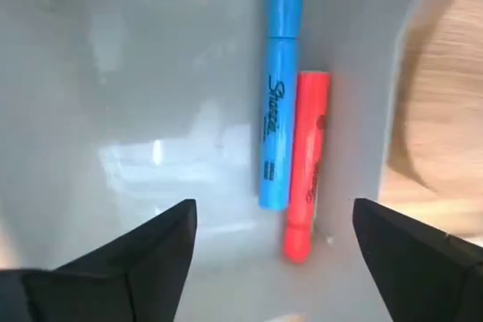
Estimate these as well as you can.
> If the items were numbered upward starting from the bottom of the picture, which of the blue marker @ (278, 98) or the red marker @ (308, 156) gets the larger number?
the blue marker
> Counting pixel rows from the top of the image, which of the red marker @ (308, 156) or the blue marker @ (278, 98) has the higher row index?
the red marker
